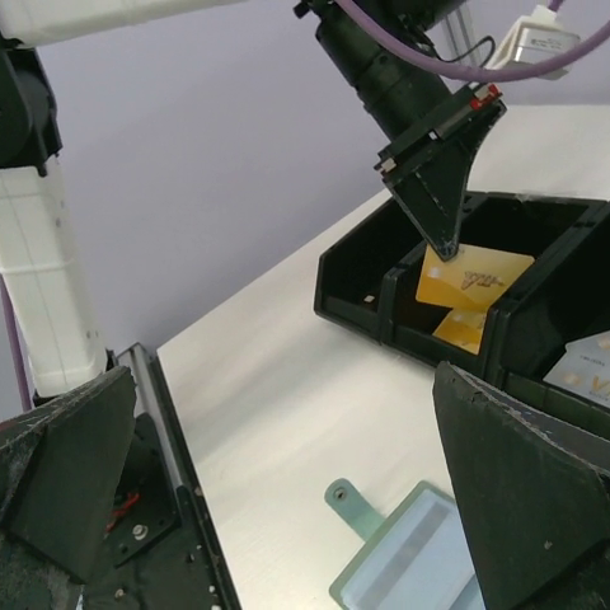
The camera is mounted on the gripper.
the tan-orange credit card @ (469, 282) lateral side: right
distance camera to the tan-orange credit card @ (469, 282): 0.414 m
